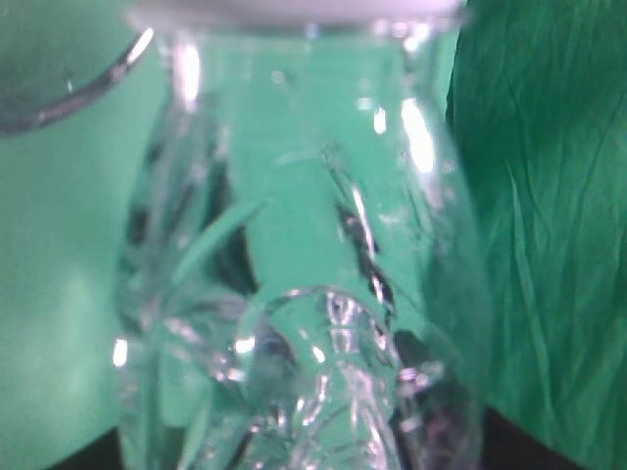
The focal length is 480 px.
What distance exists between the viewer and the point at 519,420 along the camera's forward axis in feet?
1.216

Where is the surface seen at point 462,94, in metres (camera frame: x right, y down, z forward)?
(0.137, -0.115, 0.447)

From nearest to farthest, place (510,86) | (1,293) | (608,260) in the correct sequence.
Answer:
(1,293)
(608,260)
(510,86)

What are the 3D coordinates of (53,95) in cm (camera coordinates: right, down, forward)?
(-7.8, -3.7, 14.4)

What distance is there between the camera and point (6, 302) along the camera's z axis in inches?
5.22

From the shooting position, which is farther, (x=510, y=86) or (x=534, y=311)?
(x=510, y=86)

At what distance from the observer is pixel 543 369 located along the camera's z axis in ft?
1.214

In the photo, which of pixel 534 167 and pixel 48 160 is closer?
pixel 48 160

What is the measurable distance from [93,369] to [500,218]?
342 millimetres

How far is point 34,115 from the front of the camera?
140 millimetres

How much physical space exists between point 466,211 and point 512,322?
9.8cm

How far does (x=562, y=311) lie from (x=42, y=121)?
14.51 inches

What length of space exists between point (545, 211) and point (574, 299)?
0.235ft

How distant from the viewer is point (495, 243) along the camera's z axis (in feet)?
1.325

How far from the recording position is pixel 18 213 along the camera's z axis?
0.442 feet

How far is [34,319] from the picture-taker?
0.139 metres

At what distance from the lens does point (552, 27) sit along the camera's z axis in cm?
42.2

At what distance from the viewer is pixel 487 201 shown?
1.356ft

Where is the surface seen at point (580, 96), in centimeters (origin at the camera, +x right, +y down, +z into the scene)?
(21.7, -10.0, 39.7)

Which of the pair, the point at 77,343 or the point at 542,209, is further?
the point at 542,209

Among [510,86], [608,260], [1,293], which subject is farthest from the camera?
[510,86]
